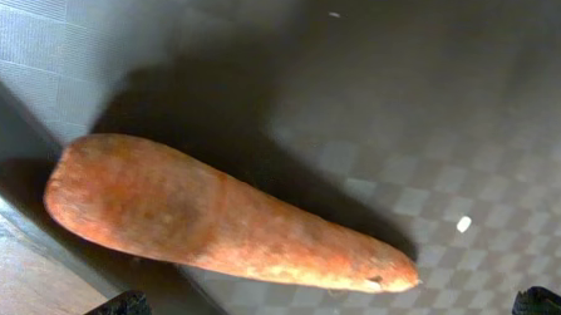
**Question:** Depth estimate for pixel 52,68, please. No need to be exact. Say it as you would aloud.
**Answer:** ten centimetres

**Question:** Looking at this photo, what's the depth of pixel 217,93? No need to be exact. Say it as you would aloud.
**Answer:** eleven centimetres

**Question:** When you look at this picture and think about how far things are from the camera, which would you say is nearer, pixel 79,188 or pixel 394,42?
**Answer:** pixel 79,188

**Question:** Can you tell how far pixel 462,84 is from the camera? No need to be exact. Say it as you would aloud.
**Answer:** thirteen centimetres

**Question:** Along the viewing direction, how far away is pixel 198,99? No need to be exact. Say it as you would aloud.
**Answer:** eleven centimetres

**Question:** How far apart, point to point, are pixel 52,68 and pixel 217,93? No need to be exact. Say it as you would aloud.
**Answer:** four centimetres

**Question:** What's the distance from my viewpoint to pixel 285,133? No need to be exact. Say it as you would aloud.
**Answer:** twelve centimetres

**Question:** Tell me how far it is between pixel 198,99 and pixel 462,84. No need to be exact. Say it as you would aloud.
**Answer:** eight centimetres

